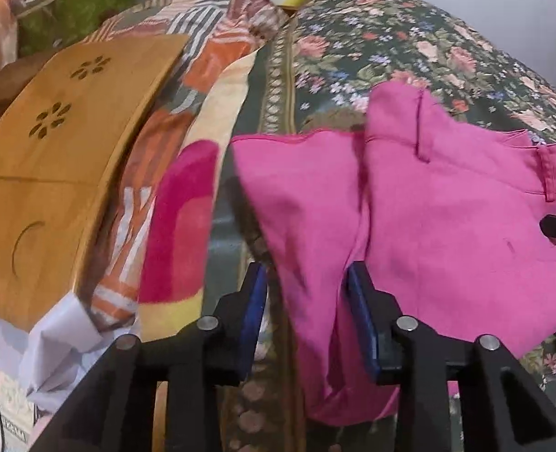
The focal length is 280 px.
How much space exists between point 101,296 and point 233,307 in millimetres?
219

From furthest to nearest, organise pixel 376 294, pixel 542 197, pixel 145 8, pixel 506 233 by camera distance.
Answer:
1. pixel 145 8
2. pixel 542 197
3. pixel 506 233
4. pixel 376 294

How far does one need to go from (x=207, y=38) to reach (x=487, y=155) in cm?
59.7

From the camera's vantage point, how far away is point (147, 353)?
0.07m

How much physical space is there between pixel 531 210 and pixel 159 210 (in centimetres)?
26.4

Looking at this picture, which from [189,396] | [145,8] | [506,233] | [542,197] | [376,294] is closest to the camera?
[189,396]

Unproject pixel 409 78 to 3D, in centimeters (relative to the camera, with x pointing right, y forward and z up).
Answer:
(16.6, 29.4, 18.8)

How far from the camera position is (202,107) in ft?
1.01

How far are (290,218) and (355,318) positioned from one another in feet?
0.18

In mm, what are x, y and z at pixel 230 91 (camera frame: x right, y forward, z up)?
(-65, 328, 170)

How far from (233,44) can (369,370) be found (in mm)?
642

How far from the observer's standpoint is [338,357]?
93 mm

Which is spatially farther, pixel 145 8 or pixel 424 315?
pixel 145 8

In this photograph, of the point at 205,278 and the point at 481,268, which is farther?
the point at 205,278

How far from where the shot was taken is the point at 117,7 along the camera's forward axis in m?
0.79

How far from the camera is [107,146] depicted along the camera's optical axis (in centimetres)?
26.5

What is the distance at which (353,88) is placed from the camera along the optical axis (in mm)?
292

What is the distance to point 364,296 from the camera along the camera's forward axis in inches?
3.49

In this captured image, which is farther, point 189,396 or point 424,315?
point 424,315

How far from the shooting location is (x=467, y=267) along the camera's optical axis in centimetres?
10.3

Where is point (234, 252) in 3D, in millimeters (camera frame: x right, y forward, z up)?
(-28, 180, -17)

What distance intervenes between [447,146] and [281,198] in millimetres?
96

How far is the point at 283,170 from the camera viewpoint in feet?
0.45
